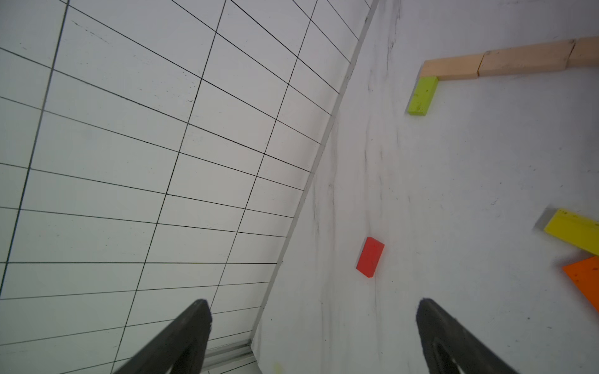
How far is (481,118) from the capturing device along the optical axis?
29.7cm

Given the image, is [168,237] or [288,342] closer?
[168,237]

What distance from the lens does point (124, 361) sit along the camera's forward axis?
0.439 metres

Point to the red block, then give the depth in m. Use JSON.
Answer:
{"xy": [370, 257], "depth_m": 0.361}

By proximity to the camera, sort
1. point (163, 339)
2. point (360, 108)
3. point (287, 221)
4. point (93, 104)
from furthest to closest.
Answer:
point (287, 221) > point (360, 108) > point (93, 104) > point (163, 339)

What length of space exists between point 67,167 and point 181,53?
0.737ft

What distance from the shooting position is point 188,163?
400mm

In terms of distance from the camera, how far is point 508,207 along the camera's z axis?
0.842 feet

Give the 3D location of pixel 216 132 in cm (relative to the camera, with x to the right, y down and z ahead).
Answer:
(-15.6, -9.6, 41.1)

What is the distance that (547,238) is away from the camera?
8.94 inches

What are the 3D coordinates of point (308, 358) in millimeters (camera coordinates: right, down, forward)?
(20, 327, 430)

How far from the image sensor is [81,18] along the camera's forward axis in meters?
0.282

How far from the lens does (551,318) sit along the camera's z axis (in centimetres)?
21.3

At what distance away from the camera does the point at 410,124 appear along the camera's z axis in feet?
1.221

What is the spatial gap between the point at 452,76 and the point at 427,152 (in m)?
0.118

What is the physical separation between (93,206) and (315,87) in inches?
18.34

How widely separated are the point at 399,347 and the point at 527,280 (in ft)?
0.613

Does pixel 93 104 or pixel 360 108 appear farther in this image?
pixel 360 108
